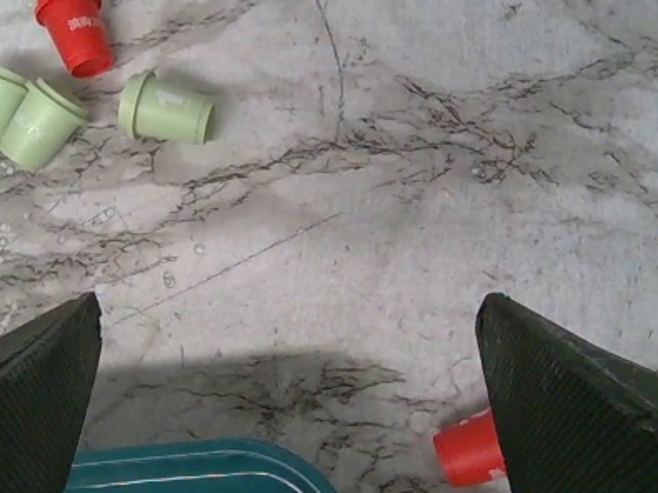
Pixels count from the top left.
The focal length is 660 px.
The estimated depth of the spot at pixel (487, 332) from the camera is 0.144m.
Of the two, the red capsule located at (470, 447) and the spot at pixel (537, 230), the one nearest the camera is the red capsule located at (470, 447).
Measured point to point, the red capsule located at (470, 447) and the spot at pixel (145, 385) are 0.156m apart.
In the real scene, the spot at pixel (487, 332) and the spot at pixel (562, 152) are separated by 0.218m, point to point.
